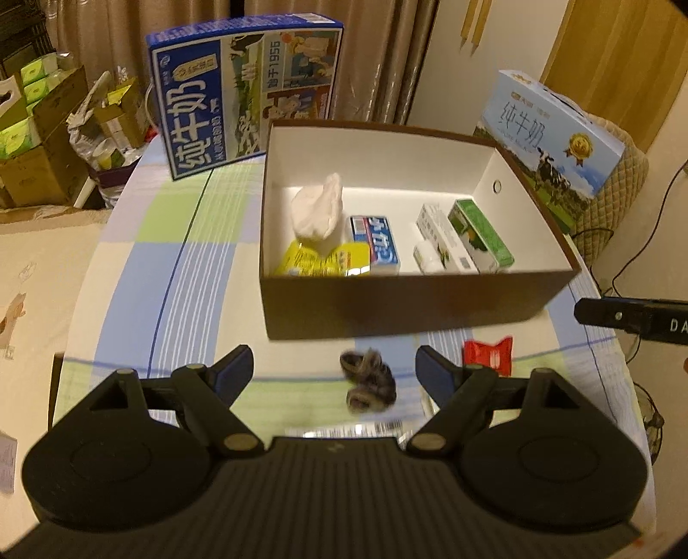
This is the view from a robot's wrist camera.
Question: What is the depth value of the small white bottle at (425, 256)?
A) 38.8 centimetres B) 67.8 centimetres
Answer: A

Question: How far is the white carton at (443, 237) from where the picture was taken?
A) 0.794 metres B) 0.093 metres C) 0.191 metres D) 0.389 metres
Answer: D

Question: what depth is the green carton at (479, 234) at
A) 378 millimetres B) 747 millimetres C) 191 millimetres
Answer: A

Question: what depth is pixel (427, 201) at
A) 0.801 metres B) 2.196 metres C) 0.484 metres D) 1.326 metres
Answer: C

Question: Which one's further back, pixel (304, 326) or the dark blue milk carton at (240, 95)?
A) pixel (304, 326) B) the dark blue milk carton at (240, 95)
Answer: B

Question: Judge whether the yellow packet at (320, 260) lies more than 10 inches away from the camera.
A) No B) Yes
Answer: B

